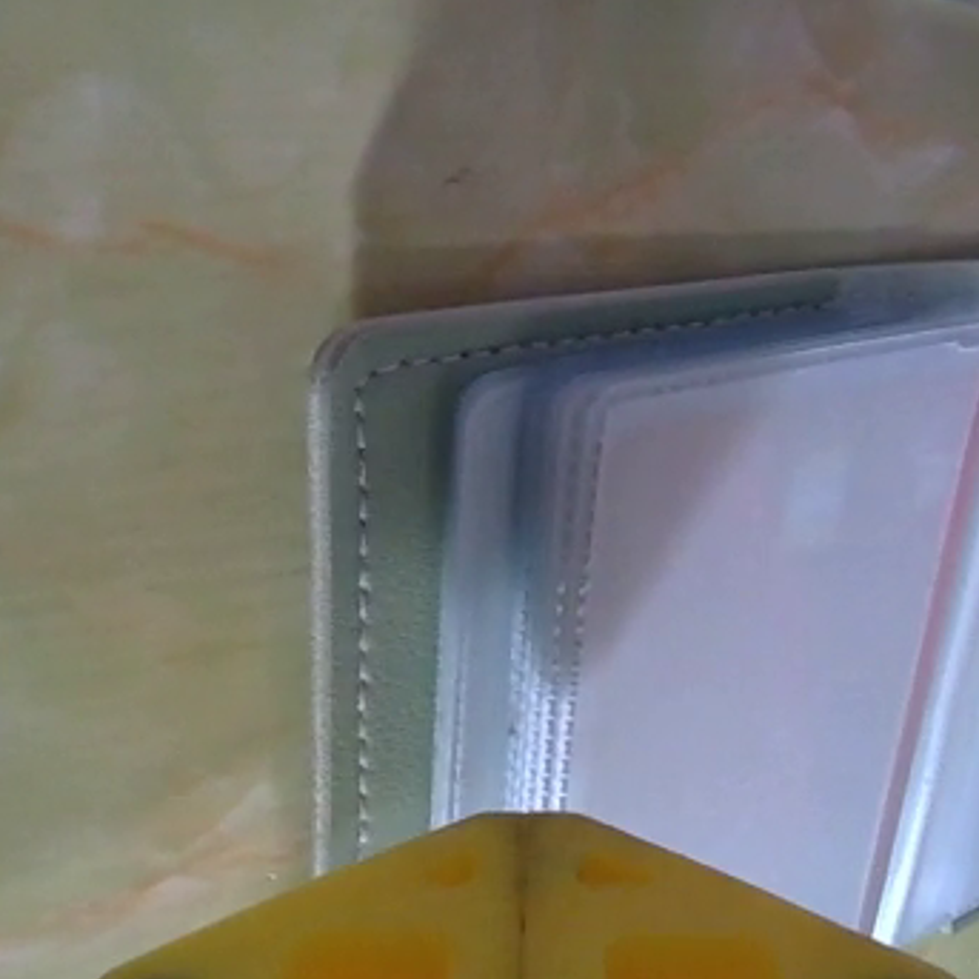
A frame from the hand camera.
the card holder at (797, 569) distance from fingertips:
0.039 meters.
